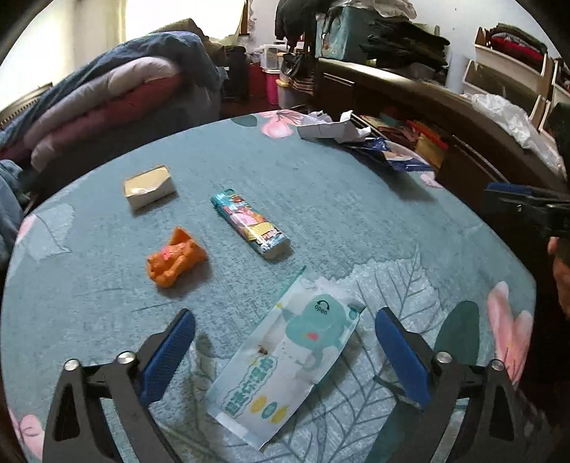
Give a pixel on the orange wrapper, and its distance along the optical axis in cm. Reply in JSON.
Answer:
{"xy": [176, 264], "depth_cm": 12.7}

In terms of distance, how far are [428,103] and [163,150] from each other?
0.69m

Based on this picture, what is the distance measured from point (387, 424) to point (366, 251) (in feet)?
0.40

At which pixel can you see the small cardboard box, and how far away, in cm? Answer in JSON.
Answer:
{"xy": [149, 188], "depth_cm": 18.1}

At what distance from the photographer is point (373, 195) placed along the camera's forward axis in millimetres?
213

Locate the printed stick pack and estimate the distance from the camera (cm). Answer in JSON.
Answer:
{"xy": [249, 224], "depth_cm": 16.1}

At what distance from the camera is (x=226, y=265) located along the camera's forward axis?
0.483 ft

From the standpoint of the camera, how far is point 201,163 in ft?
0.80

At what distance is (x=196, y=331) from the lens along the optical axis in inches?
4.45

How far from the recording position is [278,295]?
0.13 metres

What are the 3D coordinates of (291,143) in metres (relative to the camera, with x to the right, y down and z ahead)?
(0.009, -0.121, 0.289)

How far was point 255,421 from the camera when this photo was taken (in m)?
0.07

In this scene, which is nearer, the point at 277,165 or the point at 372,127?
the point at 277,165

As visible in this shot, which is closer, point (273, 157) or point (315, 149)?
point (273, 157)

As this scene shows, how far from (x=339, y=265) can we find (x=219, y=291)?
0.08 metres

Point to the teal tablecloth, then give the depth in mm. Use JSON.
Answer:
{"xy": [360, 221], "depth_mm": 184}

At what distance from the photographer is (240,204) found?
0.17m

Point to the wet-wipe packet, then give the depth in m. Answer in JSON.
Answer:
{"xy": [284, 364], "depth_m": 0.087}

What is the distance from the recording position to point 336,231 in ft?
0.57

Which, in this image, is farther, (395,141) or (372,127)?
(372,127)

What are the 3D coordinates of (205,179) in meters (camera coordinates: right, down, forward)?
(-0.083, -0.055, 0.220)

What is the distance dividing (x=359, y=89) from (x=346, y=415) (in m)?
1.14
